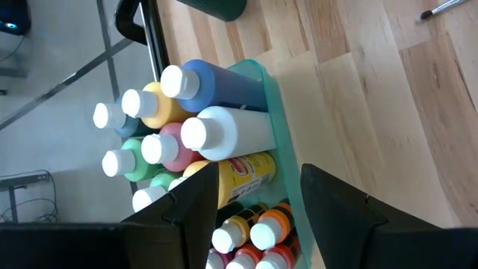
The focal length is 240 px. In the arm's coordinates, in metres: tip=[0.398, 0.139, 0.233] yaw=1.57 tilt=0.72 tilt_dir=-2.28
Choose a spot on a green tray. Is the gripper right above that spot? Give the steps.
Green tray: pixel (277, 119)
Spot straight below the gripper: (349, 166)
Gap right in the picture ≈ -0.069 m
Gap up in the picture ≈ 0.055 m
Picture right, in the arm's axes = (cos(yaw), sin(yaw)) = (cos(1.57), sin(1.57)) = (0.001, 1.000)
Picture up, in the arm's axes = (-sin(yaw), cos(yaw)) = (-1.000, 0.001)
Move = gap right × picture right + gap up × picture up = -0.069 × (0.001, 1.000) + 0.055 × (-1.000, 0.001) = (-0.055, -0.069) m
Target = tip + move = (0.398, 0.139) + (-0.055, -0.069) = (0.343, 0.070) m
Length of the move = √((-0.055)² + (-0.069)²) = 0.088 m
Lined up (within 0.02 m)? 0.088 ≥ 0.02, so no
